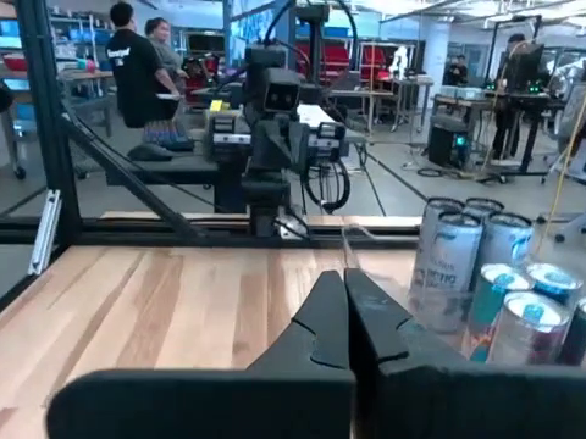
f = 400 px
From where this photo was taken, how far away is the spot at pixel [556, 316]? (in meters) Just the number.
0.351
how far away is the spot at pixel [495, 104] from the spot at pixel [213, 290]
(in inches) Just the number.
200.3
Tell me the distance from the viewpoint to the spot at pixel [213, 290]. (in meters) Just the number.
0.622
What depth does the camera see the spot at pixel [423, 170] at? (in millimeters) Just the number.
4790
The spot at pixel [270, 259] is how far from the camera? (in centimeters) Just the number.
73.0
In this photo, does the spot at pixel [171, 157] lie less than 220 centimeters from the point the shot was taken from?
yes
